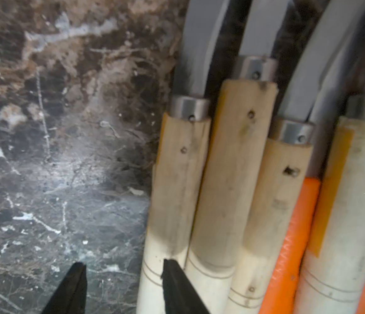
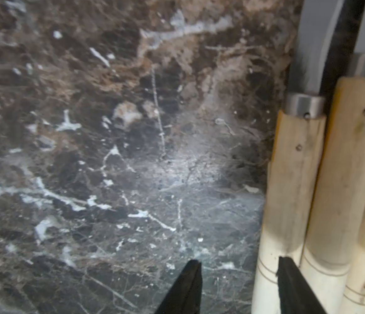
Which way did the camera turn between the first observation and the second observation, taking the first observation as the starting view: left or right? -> left
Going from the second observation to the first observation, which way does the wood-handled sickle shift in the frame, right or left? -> left
